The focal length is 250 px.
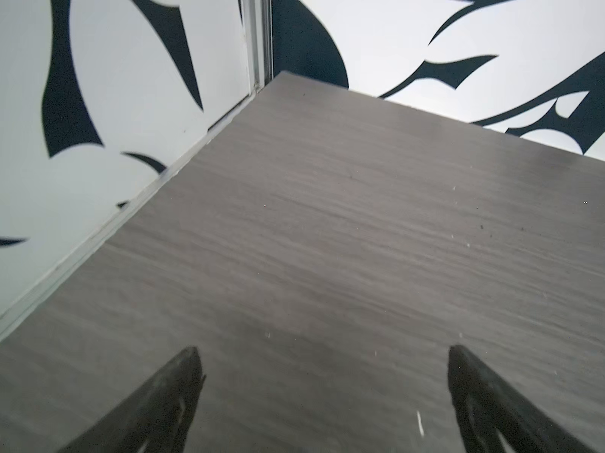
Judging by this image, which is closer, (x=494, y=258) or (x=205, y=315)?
(x=205, y=315)

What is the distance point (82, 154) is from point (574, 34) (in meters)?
0.551

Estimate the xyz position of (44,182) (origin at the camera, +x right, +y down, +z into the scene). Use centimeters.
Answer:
(-20.0, -3.3, 21.1)

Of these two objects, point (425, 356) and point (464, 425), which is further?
point (425, 356)

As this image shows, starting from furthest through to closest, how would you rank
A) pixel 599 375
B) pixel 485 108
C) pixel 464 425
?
pixel 485 108 → pixel 599 375 → pixel 464 425

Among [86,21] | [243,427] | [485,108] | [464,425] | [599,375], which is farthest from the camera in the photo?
[485,108]

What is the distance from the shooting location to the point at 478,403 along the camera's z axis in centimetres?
7.5

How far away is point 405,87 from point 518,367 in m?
0.363

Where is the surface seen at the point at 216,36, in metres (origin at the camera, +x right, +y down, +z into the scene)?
(-0.112, -0.234, 0.333)

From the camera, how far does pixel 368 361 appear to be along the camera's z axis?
15.9 cm

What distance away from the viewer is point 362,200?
0.247 metres

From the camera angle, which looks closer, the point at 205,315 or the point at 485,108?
the point at 205,315

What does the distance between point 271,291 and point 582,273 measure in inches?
10.67

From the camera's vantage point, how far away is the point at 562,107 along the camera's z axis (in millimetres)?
331

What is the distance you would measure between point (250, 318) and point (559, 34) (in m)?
0.466

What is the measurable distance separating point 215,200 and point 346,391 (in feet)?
0.580

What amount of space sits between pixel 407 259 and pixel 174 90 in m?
0.303

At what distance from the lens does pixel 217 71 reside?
1.141 ft

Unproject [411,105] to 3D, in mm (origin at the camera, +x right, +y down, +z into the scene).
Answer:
(175, -182, 391)

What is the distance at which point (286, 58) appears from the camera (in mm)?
407

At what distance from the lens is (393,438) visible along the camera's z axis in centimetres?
13.7

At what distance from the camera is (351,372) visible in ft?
0.508

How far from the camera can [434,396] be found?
5.85 inches
